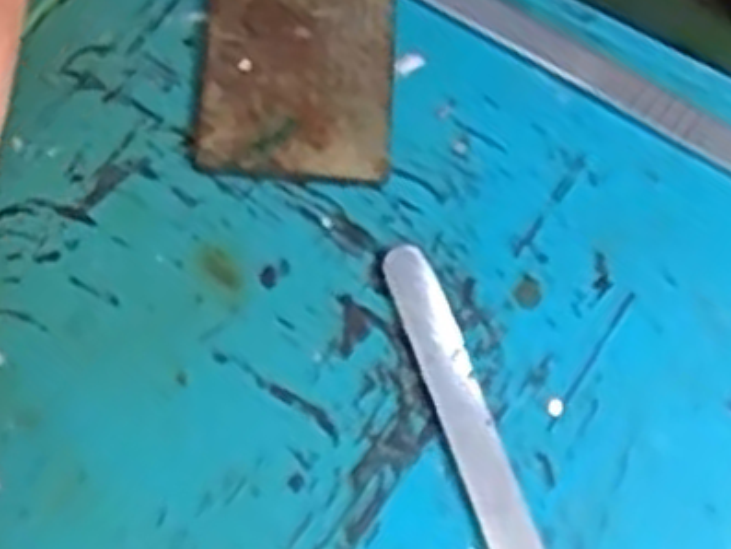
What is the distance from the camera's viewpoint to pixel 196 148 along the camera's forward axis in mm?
252

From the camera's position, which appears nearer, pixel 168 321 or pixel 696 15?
pixel 168 321

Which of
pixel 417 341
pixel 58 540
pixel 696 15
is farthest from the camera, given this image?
pixel 696 15

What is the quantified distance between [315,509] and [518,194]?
7.3 centimetres

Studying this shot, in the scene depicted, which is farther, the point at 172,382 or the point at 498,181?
the point at 498,181

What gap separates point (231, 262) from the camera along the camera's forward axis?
0.245 m

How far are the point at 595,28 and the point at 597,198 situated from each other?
38 mm

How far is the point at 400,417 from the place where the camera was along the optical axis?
0.235 meters

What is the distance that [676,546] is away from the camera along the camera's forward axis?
0.229m

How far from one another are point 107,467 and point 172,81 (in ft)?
0.257

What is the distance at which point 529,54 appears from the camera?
0.887 feet

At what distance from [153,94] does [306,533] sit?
9.0 cm

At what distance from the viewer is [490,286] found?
0.248 metres

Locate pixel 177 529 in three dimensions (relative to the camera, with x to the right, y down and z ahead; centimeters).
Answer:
(-3.2, 4.3, 22.2)

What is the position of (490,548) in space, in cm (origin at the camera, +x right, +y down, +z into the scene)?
(2.1, 4.6, 22.5)

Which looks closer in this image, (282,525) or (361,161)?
(282,525)

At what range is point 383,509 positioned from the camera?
0.748ft

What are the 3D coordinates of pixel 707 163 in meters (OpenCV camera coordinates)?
(0.066, -0.022, 0.263)

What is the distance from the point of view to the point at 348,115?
0.840 feet

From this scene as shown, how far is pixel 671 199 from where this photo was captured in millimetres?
259

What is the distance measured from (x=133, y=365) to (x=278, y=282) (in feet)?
0.101

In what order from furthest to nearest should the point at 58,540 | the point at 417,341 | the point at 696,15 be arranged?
the point at 696,15 → the point at 417,341 → the point at 58,540

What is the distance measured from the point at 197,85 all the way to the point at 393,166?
0.135ft
